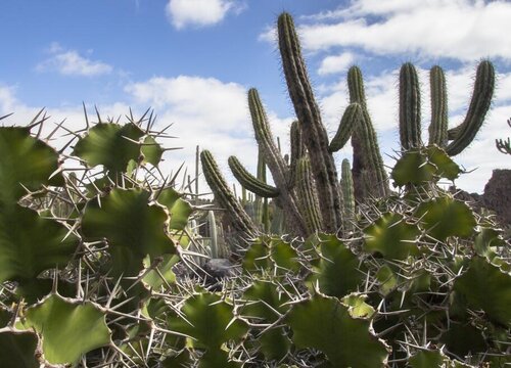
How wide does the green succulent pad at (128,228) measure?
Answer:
Approximately 12 cm.
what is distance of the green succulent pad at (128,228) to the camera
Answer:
Somewhere near 132 cm.
